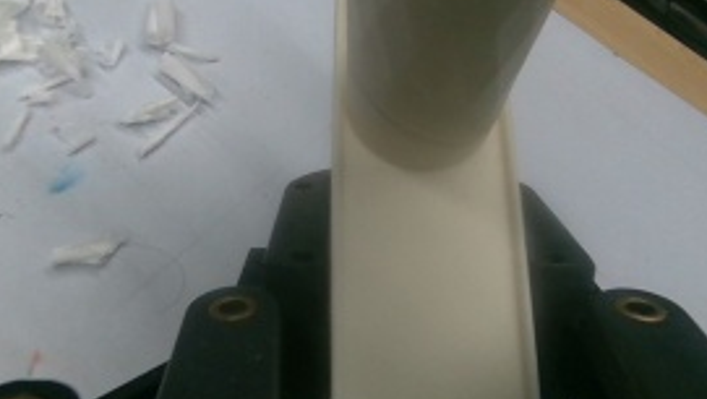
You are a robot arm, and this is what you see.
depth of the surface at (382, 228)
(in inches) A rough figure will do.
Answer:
~3 in
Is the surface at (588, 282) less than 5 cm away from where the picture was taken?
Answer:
No
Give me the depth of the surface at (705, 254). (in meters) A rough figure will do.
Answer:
~0.25 m
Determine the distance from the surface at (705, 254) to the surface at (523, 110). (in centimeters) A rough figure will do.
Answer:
~11 cm
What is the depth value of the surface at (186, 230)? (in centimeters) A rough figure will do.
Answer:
~19 cm
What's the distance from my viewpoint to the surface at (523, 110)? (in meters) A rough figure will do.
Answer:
~0.27 m
